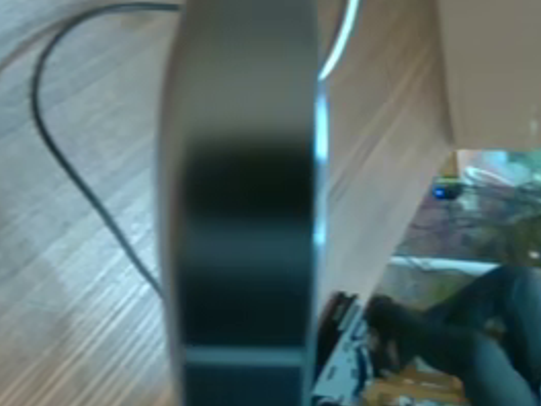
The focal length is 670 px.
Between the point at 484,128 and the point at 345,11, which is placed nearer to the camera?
the point at 345,11

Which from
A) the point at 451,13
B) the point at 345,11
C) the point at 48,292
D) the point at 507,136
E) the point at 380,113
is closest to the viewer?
the point at 48,292

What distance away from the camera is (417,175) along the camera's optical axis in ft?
2.749

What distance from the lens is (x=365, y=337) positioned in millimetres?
664

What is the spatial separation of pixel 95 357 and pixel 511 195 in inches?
96.26

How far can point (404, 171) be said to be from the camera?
795mm

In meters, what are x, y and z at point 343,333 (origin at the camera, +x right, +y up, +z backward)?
(0.067, -0.121, -0.621)

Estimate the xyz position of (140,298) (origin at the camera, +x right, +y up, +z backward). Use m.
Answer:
(-0.081, -0.059, -0.412)

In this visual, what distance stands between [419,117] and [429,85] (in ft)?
0.185

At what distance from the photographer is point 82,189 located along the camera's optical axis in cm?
36.3

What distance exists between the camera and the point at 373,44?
69.0 centimetres

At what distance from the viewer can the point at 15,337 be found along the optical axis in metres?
0.333

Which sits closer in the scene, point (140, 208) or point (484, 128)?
point (140, 208)

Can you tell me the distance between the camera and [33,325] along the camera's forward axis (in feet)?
1.123

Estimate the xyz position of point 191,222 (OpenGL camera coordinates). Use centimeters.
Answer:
(-0.5, -0.1, -4.5)

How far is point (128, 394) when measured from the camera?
40.9 centimetres

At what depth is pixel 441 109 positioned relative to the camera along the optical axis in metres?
0.901

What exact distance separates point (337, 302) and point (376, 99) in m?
0.218

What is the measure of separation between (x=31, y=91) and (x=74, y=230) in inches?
3.09

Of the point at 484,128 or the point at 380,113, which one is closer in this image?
the point at 380,113

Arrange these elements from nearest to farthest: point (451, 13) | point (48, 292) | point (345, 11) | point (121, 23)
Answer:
point (48, 292) < point (121, 23) < point (345, 11) < point (451, 13)

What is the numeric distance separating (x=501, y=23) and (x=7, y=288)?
70.7cm

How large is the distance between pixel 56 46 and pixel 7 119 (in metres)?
0.050
